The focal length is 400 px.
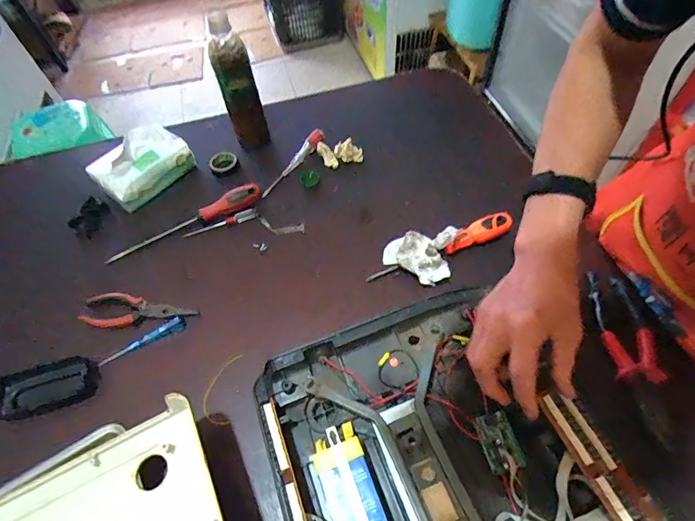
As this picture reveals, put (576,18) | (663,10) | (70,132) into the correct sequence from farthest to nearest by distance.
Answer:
(70,132) > (576,18) > (663,10)

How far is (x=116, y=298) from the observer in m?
0.545

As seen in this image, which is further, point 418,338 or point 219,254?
point 219,254

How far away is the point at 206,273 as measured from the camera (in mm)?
614

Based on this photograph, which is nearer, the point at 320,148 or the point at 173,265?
the point at 173,265

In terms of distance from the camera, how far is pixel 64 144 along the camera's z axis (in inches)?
62.74

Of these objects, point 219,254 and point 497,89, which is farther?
point 497,89

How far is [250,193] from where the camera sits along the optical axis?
2.067ft

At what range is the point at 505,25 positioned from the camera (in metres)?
1.324

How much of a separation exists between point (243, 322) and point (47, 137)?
1.450 meters

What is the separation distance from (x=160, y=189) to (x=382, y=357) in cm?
48.6

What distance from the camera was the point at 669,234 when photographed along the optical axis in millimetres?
426

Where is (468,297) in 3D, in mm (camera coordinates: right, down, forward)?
(145, 45, 474)

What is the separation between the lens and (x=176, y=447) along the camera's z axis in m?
0.393

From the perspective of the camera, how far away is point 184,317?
533 mm

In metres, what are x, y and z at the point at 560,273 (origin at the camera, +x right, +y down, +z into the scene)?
(0.203, 0.012, 0.377)

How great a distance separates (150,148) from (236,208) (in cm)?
18.5

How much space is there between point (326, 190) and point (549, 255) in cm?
37.7

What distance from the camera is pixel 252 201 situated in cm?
63.2

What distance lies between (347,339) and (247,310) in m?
0.231

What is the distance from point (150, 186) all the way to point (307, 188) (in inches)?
10.37

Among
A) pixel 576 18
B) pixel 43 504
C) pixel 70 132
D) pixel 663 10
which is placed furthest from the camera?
pixel 70 132

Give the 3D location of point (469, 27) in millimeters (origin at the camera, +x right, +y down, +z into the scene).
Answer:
(498, -950, 1614)
